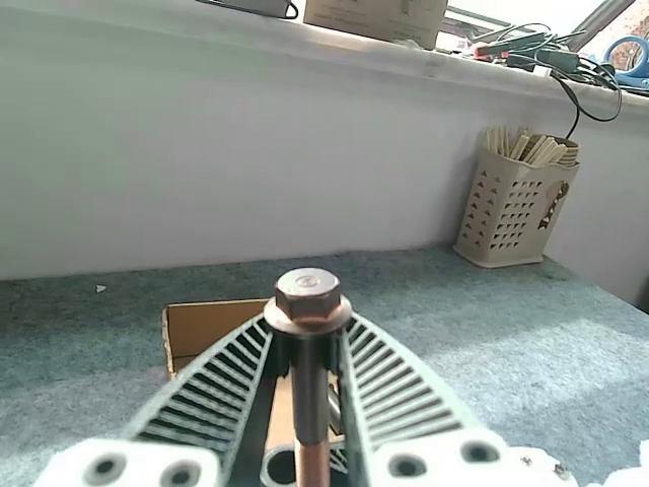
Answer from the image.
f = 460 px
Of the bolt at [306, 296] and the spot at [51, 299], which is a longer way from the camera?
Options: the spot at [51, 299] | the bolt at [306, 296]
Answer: the spot at [51, 299]
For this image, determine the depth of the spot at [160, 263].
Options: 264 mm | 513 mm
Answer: 513 mm
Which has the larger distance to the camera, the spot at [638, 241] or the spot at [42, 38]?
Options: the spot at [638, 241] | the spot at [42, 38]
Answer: the spot at [638, 241]
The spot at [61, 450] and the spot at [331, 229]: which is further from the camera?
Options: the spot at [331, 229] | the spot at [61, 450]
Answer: the spot at [331, 229]
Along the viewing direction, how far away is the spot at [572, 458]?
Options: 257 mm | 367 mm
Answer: 367 mm
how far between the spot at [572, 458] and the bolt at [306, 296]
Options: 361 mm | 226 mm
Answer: 361 mm
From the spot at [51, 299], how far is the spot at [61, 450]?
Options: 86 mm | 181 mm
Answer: 181 mm
